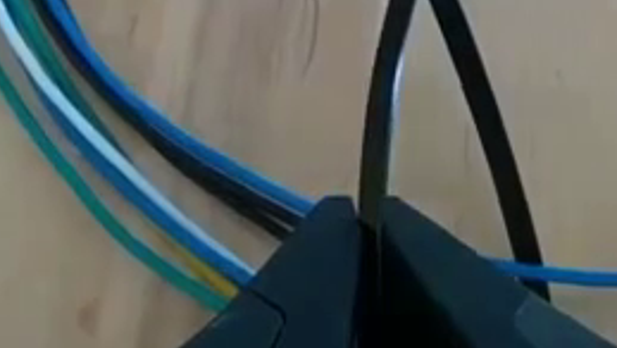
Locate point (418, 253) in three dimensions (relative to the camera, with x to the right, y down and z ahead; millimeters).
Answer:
(12, 9, 86)

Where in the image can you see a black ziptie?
(396, 25)

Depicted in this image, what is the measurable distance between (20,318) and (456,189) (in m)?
0.083

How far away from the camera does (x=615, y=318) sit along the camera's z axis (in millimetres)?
142

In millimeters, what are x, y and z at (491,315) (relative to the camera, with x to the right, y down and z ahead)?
(17, 13, 72)

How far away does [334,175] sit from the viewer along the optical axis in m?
0.149

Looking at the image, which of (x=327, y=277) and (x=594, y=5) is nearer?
(x=327, y=277)

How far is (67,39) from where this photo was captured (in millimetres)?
154

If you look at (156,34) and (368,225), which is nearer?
(368,225)

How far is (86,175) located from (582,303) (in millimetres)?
95

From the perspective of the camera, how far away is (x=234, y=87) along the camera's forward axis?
6.08 inches

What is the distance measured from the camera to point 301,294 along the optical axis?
0.244 feet

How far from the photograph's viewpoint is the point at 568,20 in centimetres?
16.1

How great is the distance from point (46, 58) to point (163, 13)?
26mm

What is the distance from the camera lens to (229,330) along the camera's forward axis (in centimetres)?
6.7

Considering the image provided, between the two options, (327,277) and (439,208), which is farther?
(439,208)

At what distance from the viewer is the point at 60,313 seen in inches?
5.49

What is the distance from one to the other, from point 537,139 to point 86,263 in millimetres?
89
